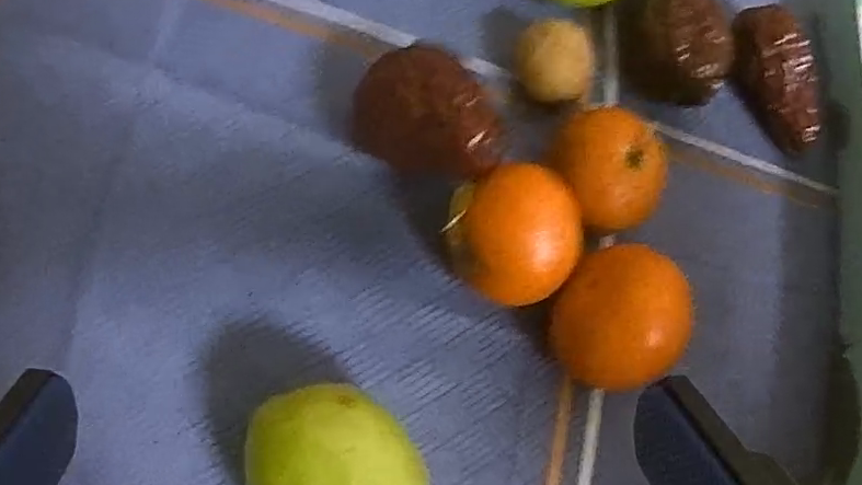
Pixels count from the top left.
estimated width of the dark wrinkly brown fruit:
4 centimeters
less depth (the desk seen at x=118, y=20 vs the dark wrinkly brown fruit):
The dark wrinkly brown fruit
